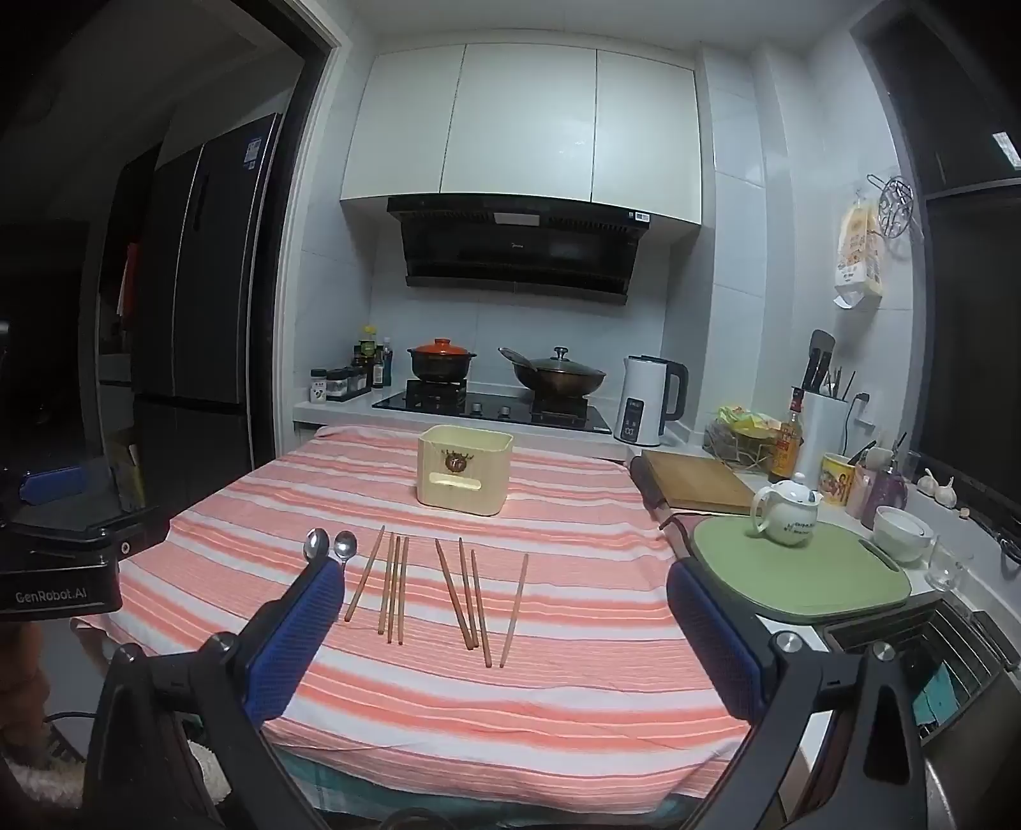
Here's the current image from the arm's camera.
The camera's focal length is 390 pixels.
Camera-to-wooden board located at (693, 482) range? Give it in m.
0.725
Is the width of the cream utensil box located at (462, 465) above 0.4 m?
no
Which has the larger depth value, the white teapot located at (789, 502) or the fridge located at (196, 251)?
fridge
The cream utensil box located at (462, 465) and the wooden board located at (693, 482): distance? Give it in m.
0.459
